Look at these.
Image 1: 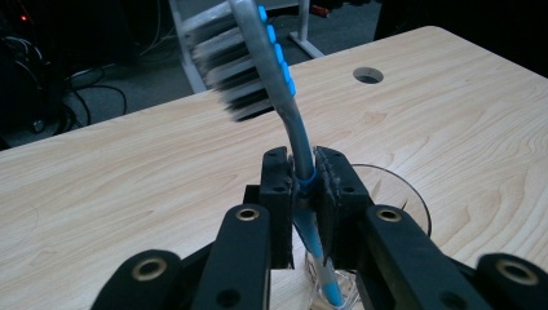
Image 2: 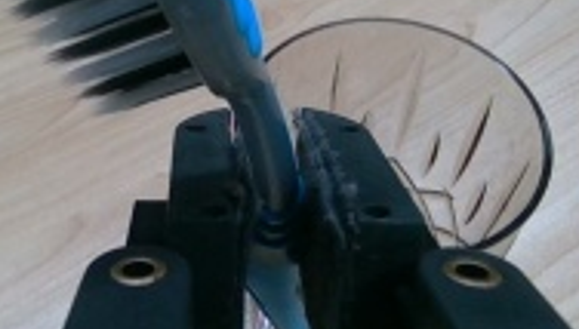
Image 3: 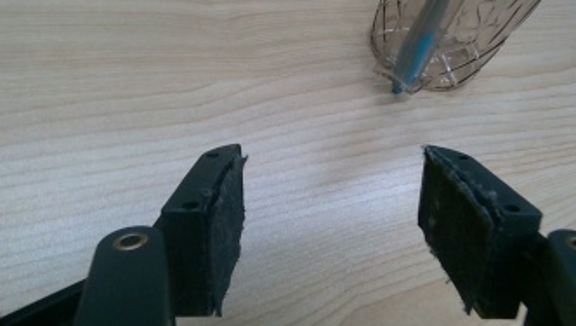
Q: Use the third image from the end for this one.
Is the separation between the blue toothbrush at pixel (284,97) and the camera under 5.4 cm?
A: No.
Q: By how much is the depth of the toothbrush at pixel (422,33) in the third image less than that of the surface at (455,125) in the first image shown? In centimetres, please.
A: 22.9 cm.
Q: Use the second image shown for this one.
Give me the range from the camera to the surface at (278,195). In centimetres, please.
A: 9.6 cm.
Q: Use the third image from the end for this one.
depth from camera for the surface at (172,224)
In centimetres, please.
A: 28.7 cm.
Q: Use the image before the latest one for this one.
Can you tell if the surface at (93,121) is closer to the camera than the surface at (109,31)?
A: No.
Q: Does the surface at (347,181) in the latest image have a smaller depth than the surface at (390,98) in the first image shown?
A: Yes.
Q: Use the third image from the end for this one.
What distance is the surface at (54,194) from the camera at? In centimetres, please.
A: 30.9 cm.
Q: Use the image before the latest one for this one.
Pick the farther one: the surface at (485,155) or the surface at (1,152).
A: The surface at (1,152).
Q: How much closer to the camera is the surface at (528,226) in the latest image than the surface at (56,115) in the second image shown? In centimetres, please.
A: 22.9 cm.
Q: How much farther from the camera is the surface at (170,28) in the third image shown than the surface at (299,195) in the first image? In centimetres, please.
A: 10.6 cm.
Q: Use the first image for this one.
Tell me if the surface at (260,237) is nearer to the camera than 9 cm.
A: Yes.
